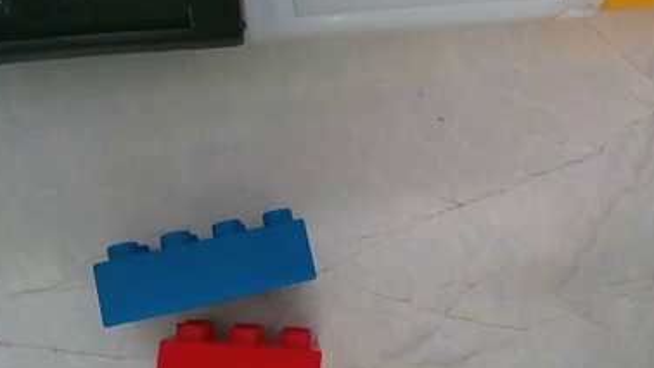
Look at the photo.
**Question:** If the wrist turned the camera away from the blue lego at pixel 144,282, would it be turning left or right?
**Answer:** Right.

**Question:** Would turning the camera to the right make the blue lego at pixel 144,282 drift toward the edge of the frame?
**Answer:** Yes.

